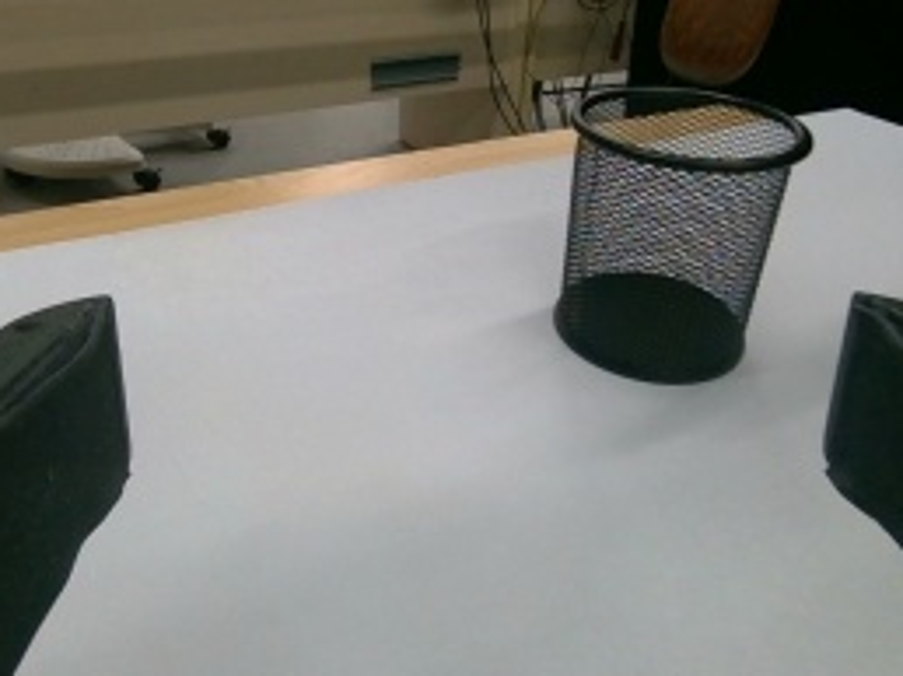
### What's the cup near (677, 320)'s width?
around 0.076 meters

